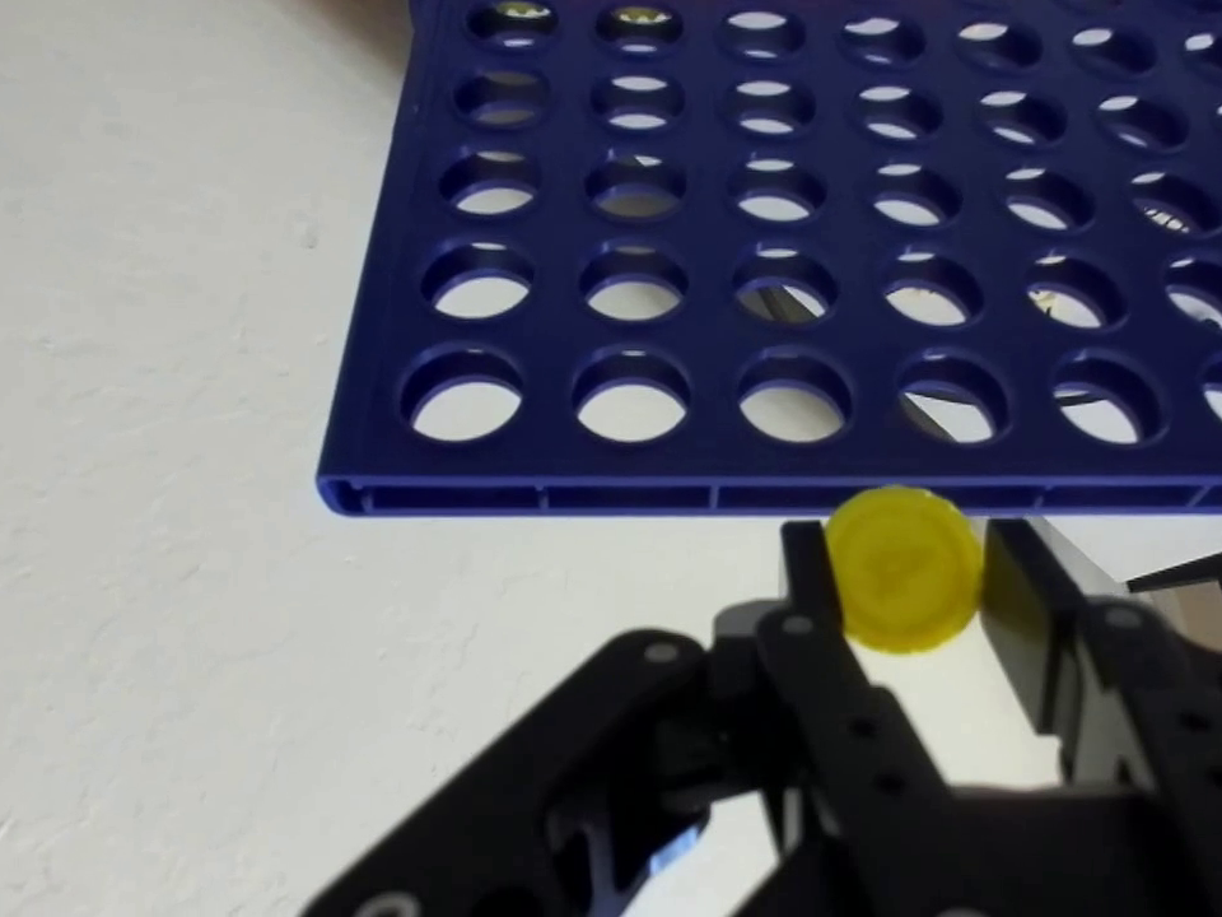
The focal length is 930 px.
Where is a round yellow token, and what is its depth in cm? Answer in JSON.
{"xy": [904, 549], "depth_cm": 16.2}
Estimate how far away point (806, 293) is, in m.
0.22
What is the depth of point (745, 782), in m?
0.12
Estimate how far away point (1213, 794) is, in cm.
8.6
